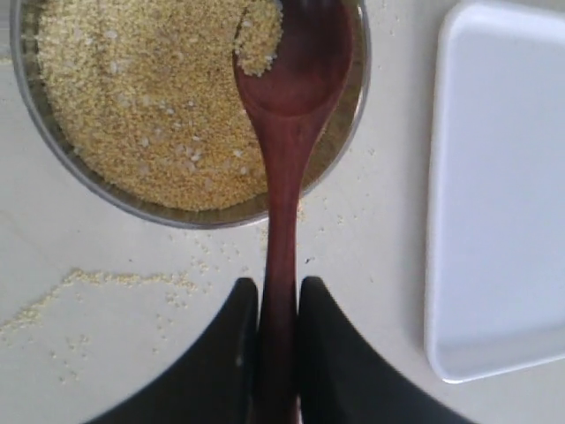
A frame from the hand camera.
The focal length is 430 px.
<question>Which one is closer to the lens, pixel x=252, y=342 or pixel x=333, y=238, in this image?</question>
<answer>pixel x=252, y=342</answer>
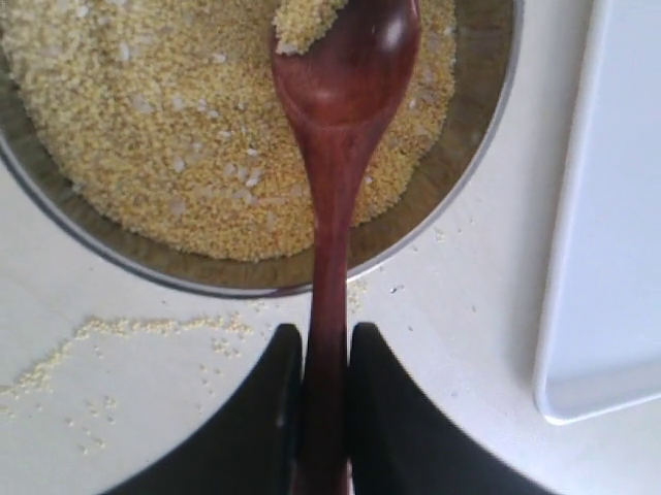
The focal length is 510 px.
<question>Which one is closer to the lens, pixel x=221, y=256 or pixel x=260, y=337, in this image?</question>
<answer>pixel x=221, y=256</answer>
